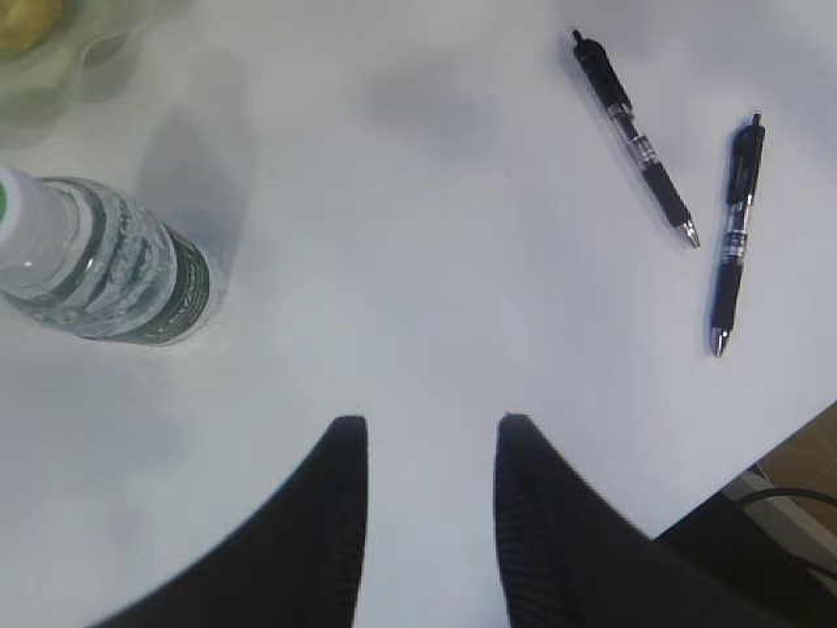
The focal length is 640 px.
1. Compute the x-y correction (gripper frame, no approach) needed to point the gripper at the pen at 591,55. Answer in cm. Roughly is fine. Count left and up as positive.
-10, 7
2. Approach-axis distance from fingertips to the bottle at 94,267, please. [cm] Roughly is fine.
12
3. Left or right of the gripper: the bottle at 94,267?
left
